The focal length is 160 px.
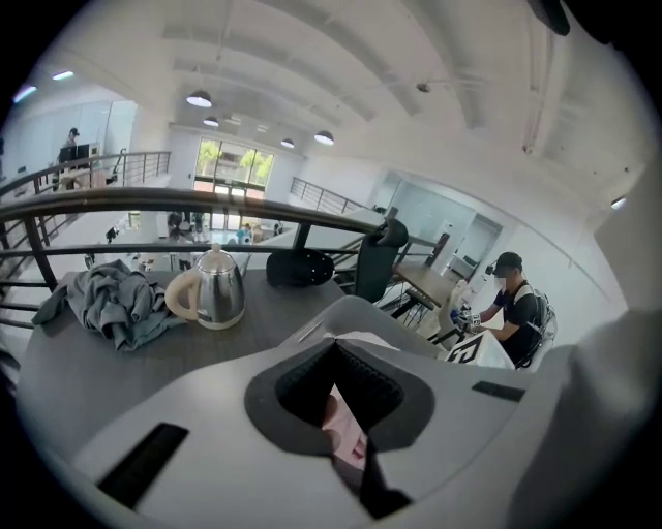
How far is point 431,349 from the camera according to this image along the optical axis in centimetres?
27.1

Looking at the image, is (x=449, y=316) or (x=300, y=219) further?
(x=449, y=316)

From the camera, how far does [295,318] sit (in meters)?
0.48

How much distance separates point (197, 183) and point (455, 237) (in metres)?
8.88

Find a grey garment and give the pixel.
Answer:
(108,300)

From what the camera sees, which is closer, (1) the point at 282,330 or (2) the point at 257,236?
(1) the point at 282,330

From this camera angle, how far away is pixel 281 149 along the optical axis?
518.6 cm

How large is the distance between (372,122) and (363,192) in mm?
2153

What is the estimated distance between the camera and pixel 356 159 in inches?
164.73

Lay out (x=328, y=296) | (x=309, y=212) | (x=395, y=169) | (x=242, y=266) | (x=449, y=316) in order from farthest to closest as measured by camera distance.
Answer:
(x=395, y=169)
(x=449, y=316)
(x=309, y=212)
(x=328, y=296)
(x=242, y=266)

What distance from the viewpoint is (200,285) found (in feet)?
0.96

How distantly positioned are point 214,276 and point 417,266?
1.99 metres

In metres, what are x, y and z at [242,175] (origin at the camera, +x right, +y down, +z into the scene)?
(-3.524, -3.367, 5.100)

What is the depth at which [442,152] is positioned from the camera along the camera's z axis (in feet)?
8.32

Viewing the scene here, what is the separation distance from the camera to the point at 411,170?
10.176ft

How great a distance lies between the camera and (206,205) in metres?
0.45

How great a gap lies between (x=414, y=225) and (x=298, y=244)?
15.664 feet

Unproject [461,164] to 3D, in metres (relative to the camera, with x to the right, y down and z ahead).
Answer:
(2.590, -1.959, 2.307)
